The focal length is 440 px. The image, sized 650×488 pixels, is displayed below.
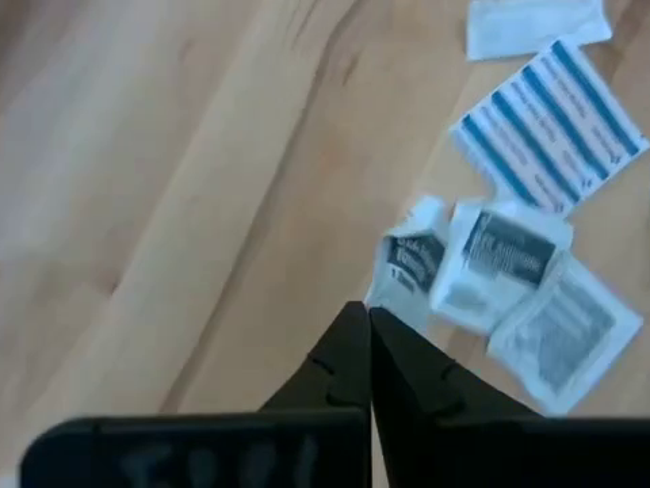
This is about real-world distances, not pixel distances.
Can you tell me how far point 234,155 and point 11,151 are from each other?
87mm

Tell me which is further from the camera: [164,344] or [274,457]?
[164,344]

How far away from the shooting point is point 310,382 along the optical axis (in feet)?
0.221

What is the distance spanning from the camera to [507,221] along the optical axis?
18.0 centimetres

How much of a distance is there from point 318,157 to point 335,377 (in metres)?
0.123

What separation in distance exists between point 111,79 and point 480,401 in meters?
0.177

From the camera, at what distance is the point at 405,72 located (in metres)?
0.178

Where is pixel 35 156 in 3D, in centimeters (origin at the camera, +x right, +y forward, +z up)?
(-11.4, 17.3, 3.4)

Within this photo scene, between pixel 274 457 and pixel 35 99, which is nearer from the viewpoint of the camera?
pixel 274 457

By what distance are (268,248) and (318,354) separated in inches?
4.11

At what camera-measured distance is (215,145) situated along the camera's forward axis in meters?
0.176

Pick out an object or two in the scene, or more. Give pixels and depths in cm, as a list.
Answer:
- blue-striped strip (553, 107): 18.0 cm

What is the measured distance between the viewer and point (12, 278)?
0.175 m

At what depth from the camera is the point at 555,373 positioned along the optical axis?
184 millimetres

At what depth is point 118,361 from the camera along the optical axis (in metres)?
0.178

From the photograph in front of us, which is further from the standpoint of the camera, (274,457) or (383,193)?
(383,193)

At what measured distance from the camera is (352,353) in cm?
7.8

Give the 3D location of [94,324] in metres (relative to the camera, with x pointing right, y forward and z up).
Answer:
(-0.093, 0.177, -0.032)
